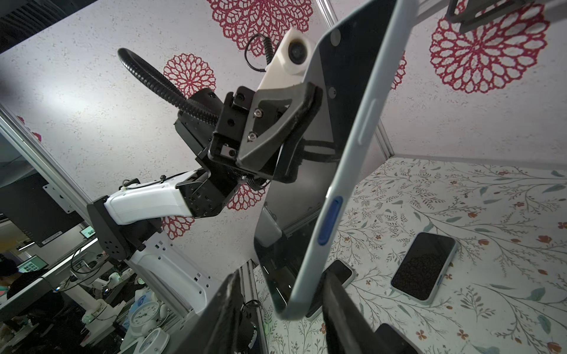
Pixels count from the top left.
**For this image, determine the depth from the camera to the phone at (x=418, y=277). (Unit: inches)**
15.1 inches

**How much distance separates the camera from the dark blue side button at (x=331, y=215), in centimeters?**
7.9 centimeters

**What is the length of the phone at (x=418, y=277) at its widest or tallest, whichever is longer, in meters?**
0.144 meters

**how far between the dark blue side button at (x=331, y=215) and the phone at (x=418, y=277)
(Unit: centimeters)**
42.9 centimeters

